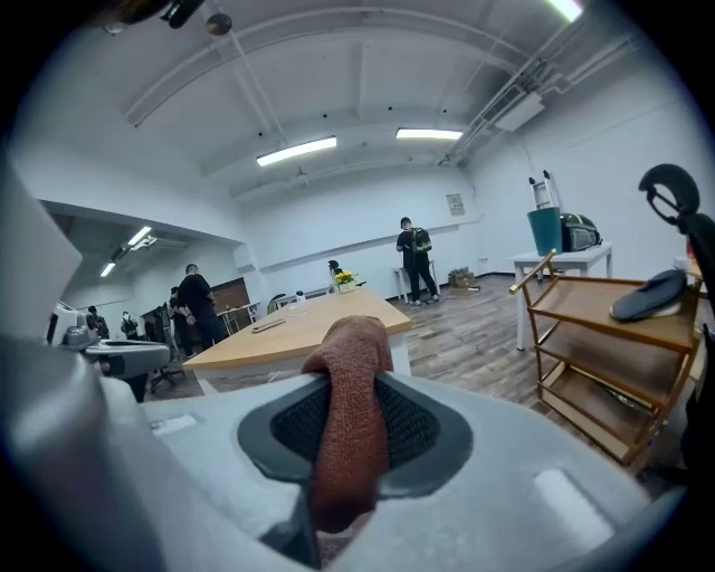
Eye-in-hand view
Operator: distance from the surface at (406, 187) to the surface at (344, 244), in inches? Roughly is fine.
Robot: 78
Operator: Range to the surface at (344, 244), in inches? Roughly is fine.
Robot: 141
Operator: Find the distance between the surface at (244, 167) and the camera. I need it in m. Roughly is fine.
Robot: 2.32
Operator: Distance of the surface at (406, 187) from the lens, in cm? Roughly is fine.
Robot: 350
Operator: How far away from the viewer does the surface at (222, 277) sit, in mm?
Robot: 3452
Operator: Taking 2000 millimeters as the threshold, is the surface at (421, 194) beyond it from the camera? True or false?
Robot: True.
